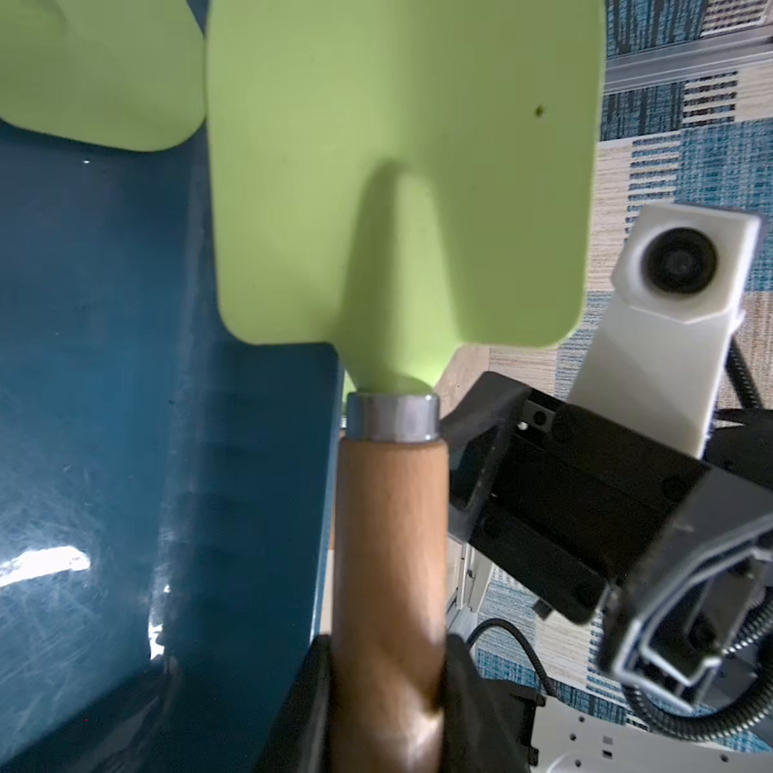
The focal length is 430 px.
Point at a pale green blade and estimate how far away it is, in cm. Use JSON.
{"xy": [87, 71], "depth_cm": 14.0}
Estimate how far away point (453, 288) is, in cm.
8.4
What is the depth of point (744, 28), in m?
0.533
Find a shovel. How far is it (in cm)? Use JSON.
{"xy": [401, 133], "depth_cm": 7.8}
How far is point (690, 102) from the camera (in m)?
0.590
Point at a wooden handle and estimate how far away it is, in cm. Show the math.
Position in the image: (388, 618)
Edges: (333, 605), (443, 607)
Size in pixels = √((443 − 333)² + (607 − 605)²) = 110 px
Actual size ≈ 2.0 cm
Distance from the camera = focal length × actual size ÷ size in pixels = 430 × 2.0 ÷ 110 = 7.8 cm
